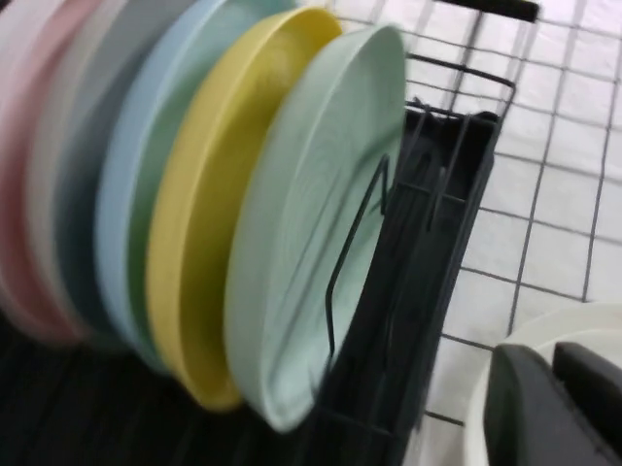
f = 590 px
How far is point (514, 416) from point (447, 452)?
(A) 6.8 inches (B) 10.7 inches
B
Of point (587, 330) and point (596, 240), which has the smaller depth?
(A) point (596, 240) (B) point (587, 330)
B
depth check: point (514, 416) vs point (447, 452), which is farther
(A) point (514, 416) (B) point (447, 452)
B
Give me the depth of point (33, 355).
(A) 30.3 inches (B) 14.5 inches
B
